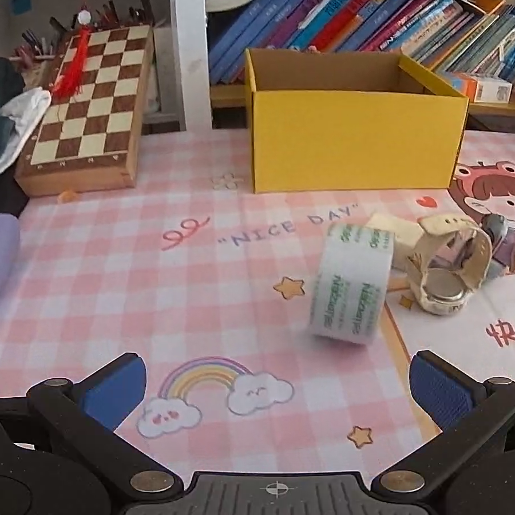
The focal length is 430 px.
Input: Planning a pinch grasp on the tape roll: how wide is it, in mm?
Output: 44 millimeters.
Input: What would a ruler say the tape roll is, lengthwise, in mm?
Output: 76 millimeters.
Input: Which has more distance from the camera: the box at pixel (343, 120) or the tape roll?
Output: The box.
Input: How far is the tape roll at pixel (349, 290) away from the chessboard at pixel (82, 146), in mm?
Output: 360 millimeters.
